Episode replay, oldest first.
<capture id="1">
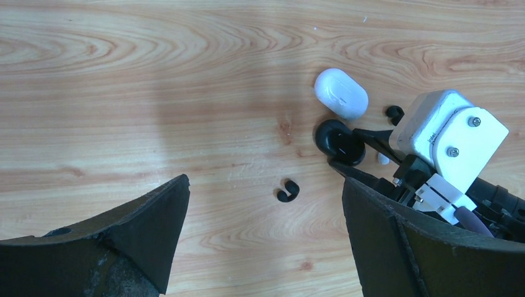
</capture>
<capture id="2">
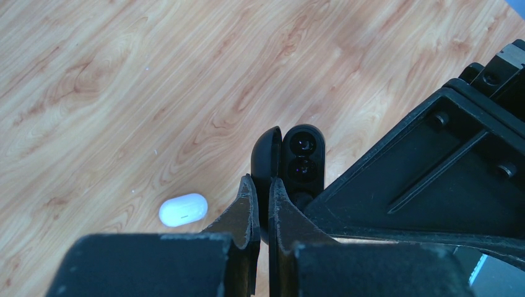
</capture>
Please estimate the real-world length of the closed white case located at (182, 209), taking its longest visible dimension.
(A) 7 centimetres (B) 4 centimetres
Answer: A
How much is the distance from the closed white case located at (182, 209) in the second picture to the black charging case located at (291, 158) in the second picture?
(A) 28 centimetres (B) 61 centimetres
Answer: A
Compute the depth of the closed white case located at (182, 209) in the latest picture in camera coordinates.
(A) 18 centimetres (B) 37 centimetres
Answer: B
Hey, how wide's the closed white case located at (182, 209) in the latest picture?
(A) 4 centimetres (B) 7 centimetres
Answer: A
